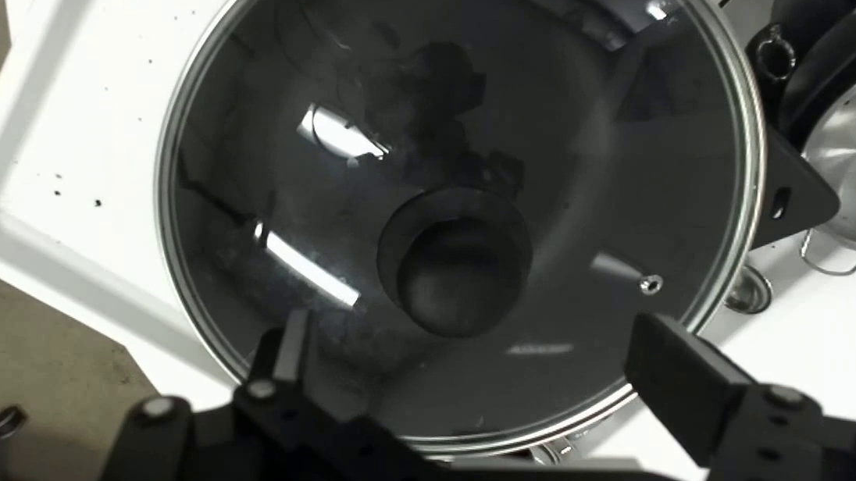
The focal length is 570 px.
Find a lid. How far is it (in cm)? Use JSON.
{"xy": [460, 158], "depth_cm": 31.6}
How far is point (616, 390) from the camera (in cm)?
27.2
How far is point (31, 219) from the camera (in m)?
0.37
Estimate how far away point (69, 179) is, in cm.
35.5
